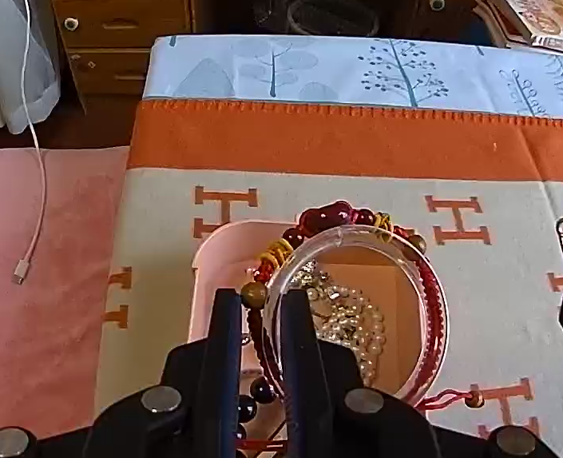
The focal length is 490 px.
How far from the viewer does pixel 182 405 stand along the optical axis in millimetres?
82

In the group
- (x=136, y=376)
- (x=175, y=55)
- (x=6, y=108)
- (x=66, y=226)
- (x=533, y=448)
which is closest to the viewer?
(x=533, y=448)

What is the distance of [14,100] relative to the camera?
1.06 metres

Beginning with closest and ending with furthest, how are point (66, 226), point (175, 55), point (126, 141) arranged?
point (175, 55) → point (66, 226) → point (126, 141)

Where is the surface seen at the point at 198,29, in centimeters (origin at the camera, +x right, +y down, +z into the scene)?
(-19.1, -46.3, 106.5)

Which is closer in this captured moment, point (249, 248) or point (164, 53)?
point (249, 248)

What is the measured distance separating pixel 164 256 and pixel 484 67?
371 mm

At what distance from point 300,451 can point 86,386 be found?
0.38 m

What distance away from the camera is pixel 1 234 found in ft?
1.54

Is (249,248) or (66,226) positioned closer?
(249,248)

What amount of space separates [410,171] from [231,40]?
223 mm

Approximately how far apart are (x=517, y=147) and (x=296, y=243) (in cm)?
34.5

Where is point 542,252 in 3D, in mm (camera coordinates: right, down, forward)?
(204, 23, 346)

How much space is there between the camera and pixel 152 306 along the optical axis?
1.015ft

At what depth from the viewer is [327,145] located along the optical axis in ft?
1.28

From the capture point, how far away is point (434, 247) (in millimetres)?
346

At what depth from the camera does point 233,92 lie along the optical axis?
0.42 meters

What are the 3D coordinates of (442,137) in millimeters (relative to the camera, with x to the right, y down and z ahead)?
(139, -77, 402)

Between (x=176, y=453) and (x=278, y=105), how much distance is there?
0.36 metres

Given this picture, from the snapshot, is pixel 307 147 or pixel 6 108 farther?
pixel 6 108

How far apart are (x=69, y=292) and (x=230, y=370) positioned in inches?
15.77

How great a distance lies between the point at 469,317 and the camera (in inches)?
12.48

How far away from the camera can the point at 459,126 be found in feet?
1.34
